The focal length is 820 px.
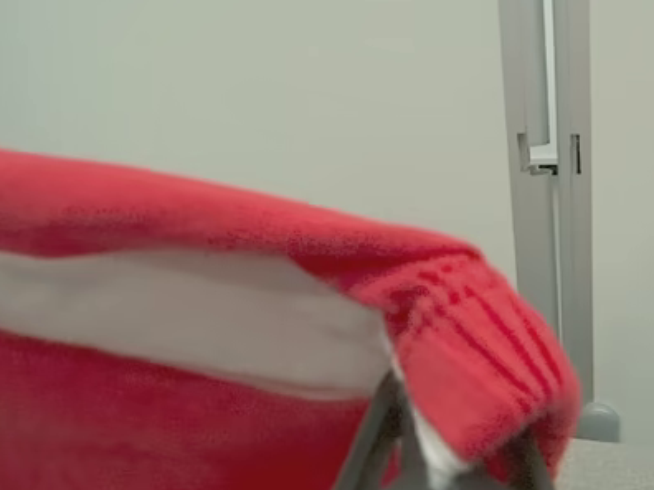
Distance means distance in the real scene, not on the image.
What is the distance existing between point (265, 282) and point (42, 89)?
977 mm

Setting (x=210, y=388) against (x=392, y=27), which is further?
(x=392, y=27)

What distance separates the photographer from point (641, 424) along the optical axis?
29.16 inches

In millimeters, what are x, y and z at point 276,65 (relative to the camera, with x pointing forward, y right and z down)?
(841, -48, -177)

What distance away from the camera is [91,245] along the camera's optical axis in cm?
11.8

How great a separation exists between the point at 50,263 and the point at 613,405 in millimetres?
719

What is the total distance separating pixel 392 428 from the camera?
88mm

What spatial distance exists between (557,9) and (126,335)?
640mm

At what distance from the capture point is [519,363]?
8.5 cm

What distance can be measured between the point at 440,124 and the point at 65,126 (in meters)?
0.481

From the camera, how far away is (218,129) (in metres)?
0.900

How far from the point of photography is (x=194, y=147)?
0.924 meters

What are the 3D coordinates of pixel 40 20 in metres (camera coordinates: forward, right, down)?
(0.983, -0.320, -0.251)

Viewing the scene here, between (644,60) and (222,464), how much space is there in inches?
24.60

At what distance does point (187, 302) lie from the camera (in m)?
0.118

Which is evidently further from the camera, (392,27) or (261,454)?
(392,27)

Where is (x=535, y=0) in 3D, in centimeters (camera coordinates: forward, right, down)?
(69.3, 17.7, -20.5)

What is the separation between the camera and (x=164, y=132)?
0.940m

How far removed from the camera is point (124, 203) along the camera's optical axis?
0.364 ft

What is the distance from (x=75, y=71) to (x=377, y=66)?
0.385m
